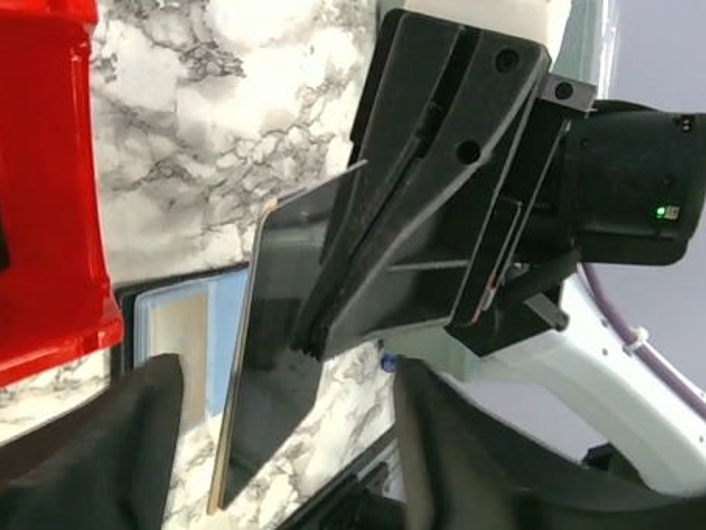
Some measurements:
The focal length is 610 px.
- Where along the depth axis is the surface at x=53, y=462, counting from the camera?
- Maybe 78mm.
- How much farther than the surface at x=109, y=181 is the surface at x=697, y=272 from the camera?
- Approximately 516mm.
- Between the surface at x=635, y=30 and the surface at x=372, y=104, which is at greater depth?
- The surface at x=635, y=30, it's more distant.
- what depth is the surface at x=146, y=28 at
- It's 329mm away.
- How far off is the surface at x=109, y=181 from the surface at x=697, y=272?
- The distance is about 780mm.
